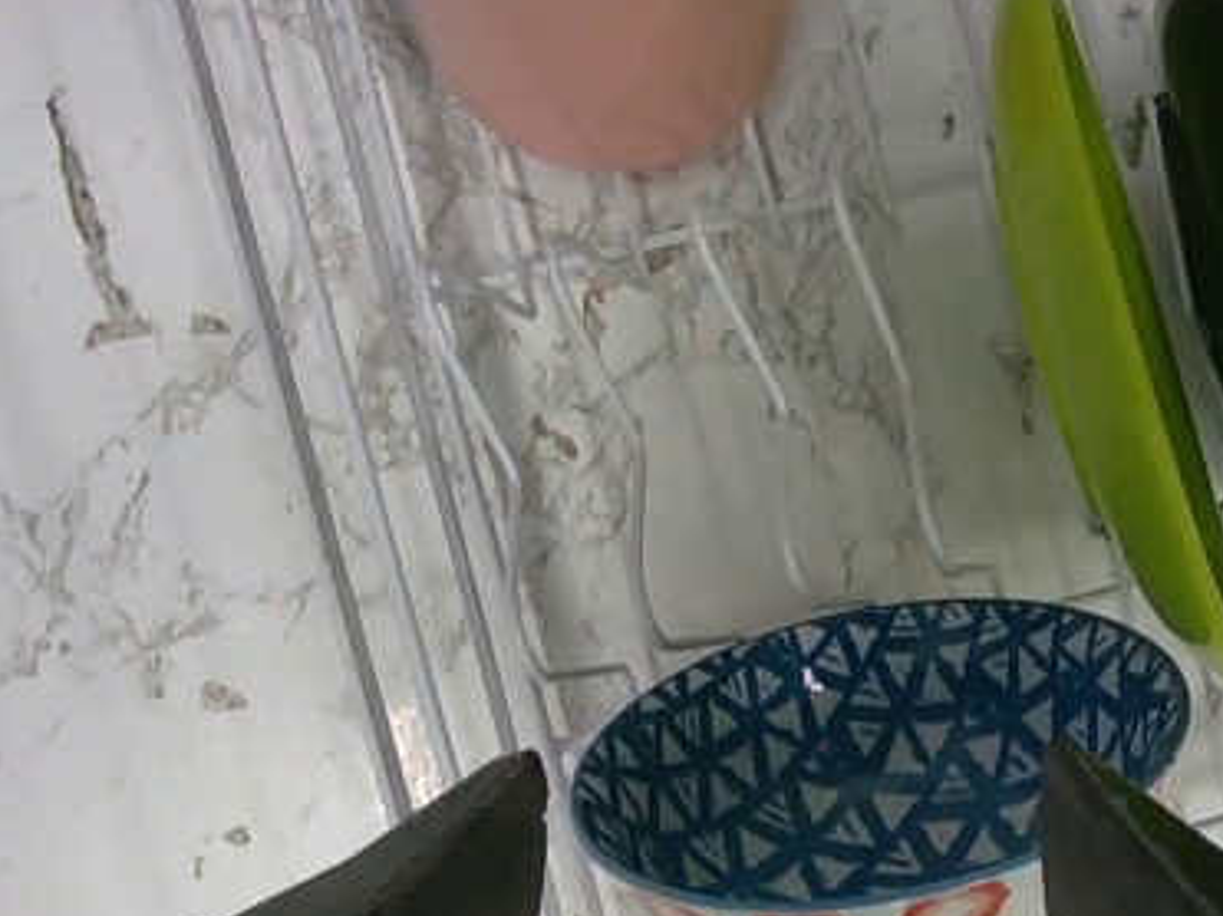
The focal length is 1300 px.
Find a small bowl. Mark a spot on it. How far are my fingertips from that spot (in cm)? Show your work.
Where the fingertips would meet: at (789, 786), depth ≈ 14.9 cm
Small bowl: at (885, 851), depth ≈ 27.0 cm
Ahead = object depth - fingertip depth = 27.0 - 14.9 = 12.1 cm
Right of the fingertips ≈ 1.9 cm
Down from the fingertips ≈ 2.9 cm
Straight-line distance = √(ahead² + right² + down²) = √(12.1² + 1.9² + 2.9²) = 12.6 cm
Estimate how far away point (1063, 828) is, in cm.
13.8
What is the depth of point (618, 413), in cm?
31.9
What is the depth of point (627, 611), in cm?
32.1
